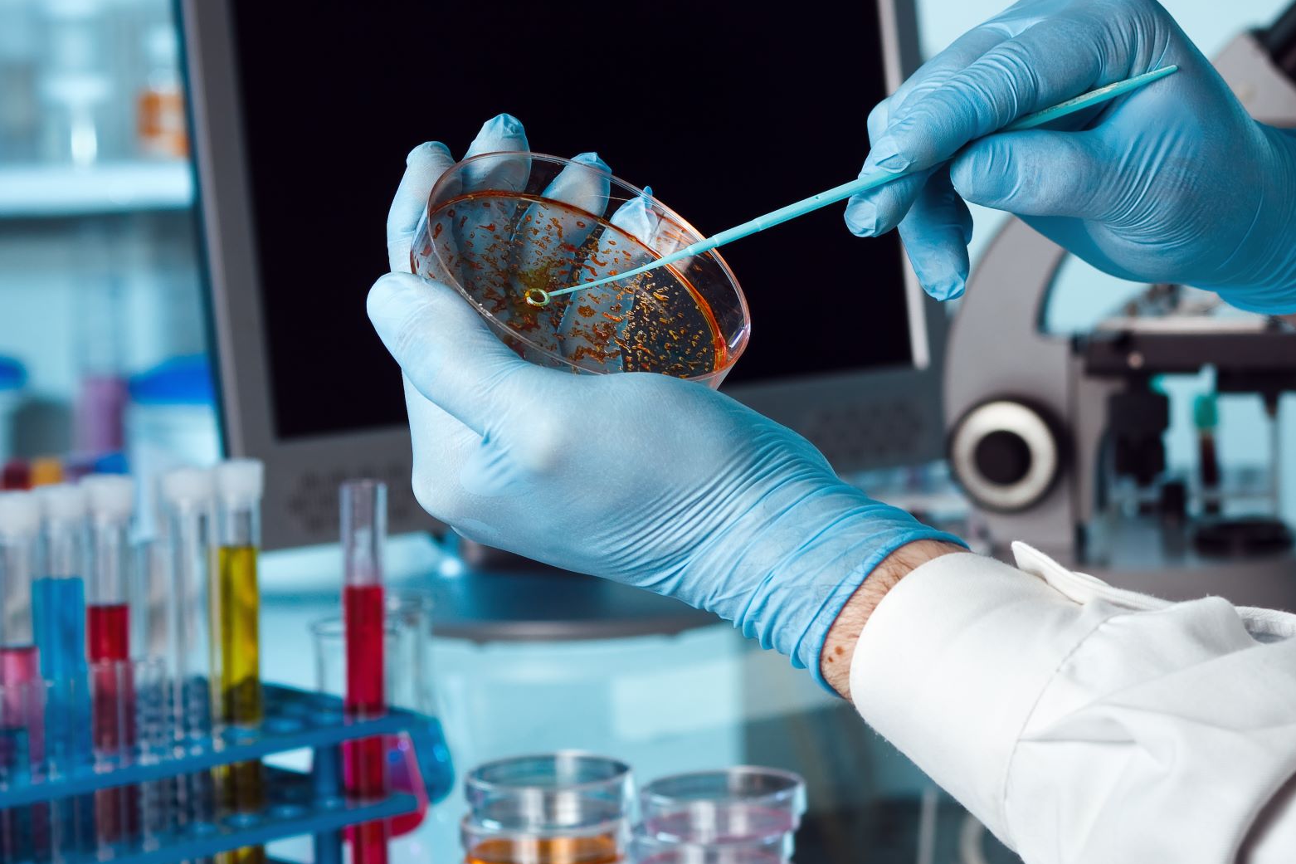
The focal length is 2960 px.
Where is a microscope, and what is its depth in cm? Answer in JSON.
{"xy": [1100, 379], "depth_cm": 136.9}
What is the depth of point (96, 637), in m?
1.022
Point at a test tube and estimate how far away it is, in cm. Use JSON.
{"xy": [15, 699], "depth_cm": 97.8}
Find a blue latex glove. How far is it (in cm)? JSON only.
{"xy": [621, 456], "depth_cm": 81.2}
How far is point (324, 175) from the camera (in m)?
1.238
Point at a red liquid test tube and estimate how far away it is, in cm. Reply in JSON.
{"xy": [365, 664], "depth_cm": 104.0}
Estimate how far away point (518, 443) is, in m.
0.810
